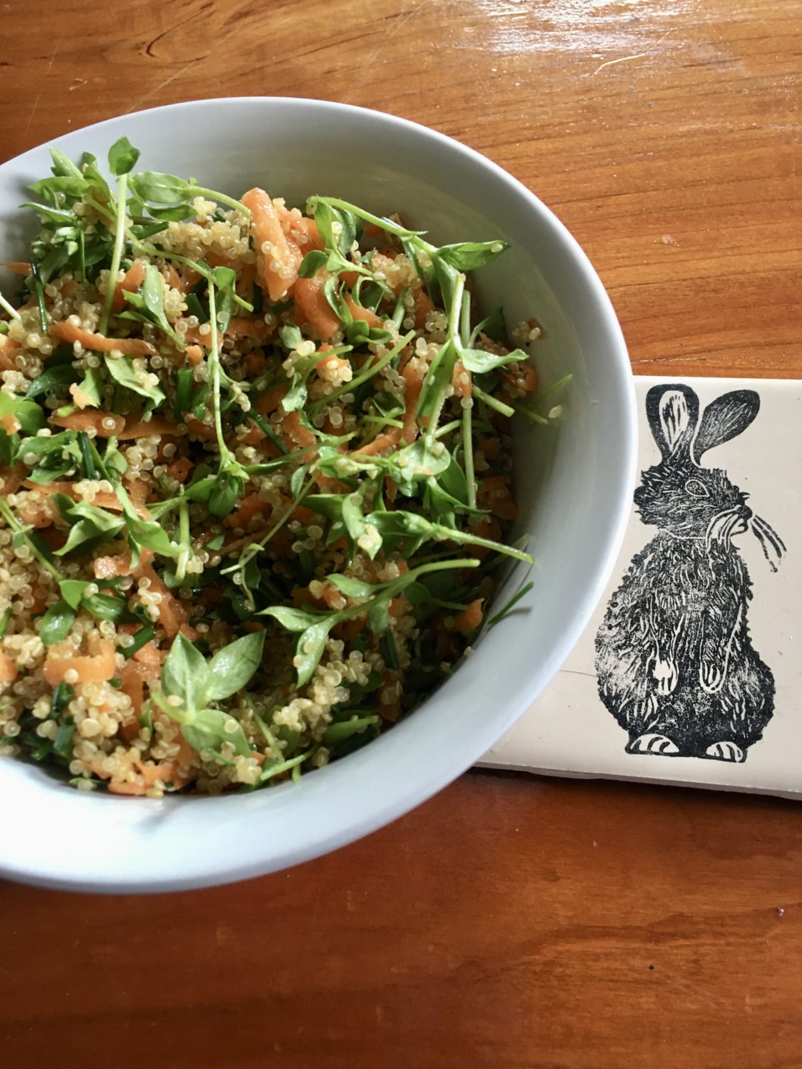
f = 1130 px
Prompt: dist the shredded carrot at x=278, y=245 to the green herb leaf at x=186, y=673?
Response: Roughly 108 mm

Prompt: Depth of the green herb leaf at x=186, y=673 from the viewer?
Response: Roughly 261 mm

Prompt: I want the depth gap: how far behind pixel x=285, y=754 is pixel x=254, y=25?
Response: Roughly 109 mm

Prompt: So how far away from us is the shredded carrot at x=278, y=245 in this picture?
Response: Roughly 282 mm

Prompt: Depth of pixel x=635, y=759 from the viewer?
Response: Roughly 324 mm

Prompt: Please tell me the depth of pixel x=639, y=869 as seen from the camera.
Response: Roughly 324 mm

